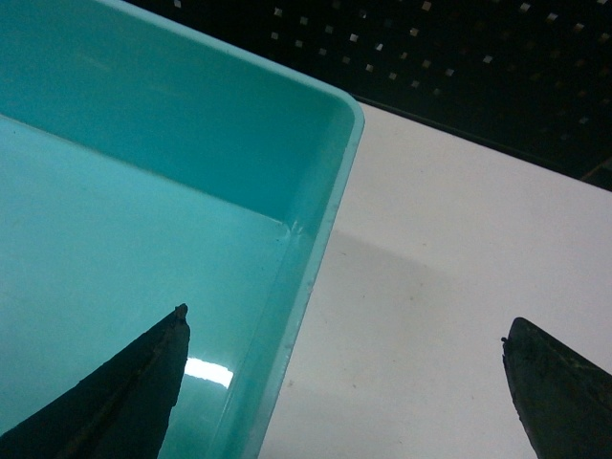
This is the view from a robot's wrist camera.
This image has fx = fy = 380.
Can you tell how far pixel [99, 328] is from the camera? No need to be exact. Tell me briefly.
The camera sees pixel [99, 328] at a depth of 18 centimetres.
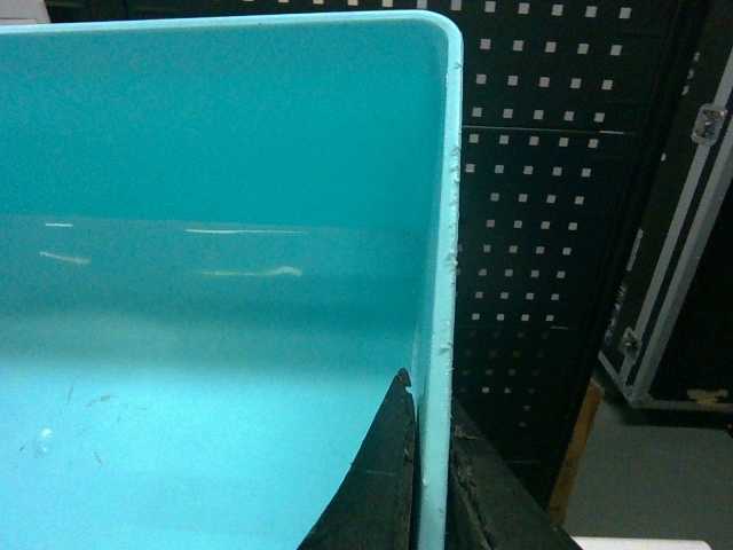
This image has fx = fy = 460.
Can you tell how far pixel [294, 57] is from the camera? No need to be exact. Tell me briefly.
The camera sees pixel [294, 57] at a depth of 13 centimetres.
